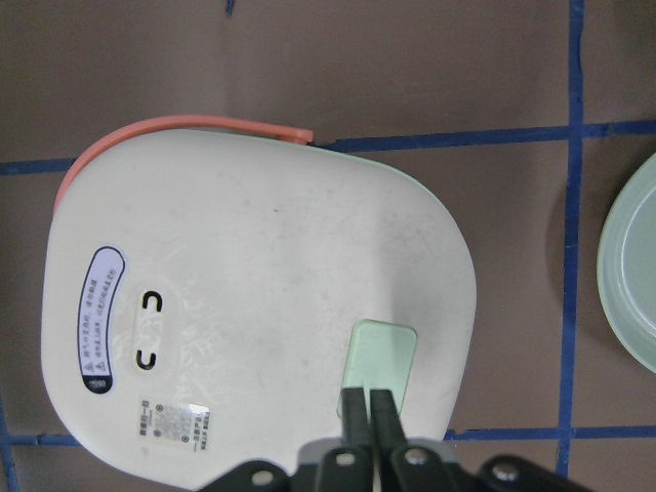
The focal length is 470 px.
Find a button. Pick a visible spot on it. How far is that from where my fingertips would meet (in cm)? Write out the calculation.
Where the fingertips would meet: pixel (366, 421), depth ~ 16.0 cm
Button: pixel (382, 355), depth ~ 18.9 cm
Forward = object depth - fingertip depth = 18.9 - 16.0 = 2.9 cm
Right of the fingertips ~ 0.9 cm
Down from the fingertips ~ -1.5 cm
Straight-line distance = sqrt(forward**2 + right**2 + down**2) = sqrt(2.9**2 + 0.9**2 + (-1.5)**2) = 3.4 cm
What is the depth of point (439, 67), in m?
0.34
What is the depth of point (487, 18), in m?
0.34
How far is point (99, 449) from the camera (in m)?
0.21
